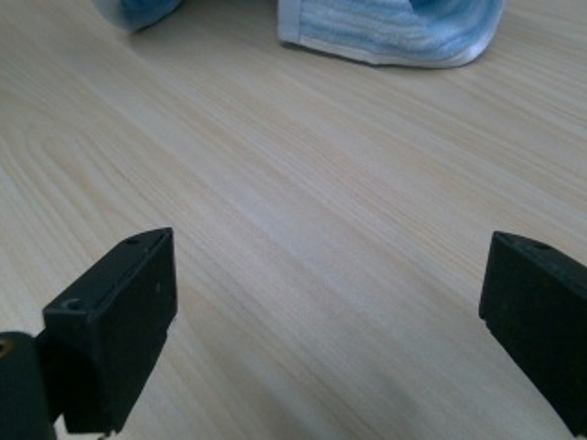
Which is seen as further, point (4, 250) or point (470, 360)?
point (4, 250)

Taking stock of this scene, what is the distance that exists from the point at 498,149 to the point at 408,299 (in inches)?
3.80

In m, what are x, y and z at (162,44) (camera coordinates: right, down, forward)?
(-0.079, -0.105, 0.238)

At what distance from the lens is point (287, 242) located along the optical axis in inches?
6.26

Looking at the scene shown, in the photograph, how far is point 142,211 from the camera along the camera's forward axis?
0.167m

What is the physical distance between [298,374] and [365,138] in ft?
0.380

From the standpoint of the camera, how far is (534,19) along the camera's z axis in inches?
10.40

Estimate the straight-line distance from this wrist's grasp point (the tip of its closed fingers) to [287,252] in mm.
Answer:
46

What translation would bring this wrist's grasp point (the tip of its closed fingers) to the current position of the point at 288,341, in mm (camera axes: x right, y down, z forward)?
(-9, 35, 24)

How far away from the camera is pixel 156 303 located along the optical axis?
0.086 m

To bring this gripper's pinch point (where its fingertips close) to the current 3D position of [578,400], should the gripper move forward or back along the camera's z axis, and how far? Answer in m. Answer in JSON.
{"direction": "back", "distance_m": 0.045}

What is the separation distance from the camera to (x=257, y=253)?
0.156 m

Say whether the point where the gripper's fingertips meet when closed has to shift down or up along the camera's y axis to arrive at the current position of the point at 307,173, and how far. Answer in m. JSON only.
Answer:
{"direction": "up", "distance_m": 0.028}

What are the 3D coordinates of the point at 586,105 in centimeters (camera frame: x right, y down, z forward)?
(15.6, -6.1, 21.3)

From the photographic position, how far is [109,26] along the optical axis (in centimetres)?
24.9

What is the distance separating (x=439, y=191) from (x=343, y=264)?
58 millimetres

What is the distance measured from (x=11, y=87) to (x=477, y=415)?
0.264 m

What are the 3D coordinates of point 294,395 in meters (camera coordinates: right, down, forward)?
(0.000, 0.056, 0.126)

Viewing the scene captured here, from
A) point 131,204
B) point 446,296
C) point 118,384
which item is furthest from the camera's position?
point 131,204

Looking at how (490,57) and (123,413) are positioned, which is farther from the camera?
(490,57)

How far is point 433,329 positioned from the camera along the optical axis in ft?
0.457

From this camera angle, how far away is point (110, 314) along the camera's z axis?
6.7cm

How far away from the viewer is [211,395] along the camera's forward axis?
12.6 centimetres

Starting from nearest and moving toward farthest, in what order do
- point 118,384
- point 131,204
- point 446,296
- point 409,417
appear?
1. point 118,384
2. point 409,417
3. point 446,296
4. point 131,204

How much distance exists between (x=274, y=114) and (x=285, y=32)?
6.2cm

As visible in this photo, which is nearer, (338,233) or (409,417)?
(409,417)

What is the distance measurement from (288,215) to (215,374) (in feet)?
0.224
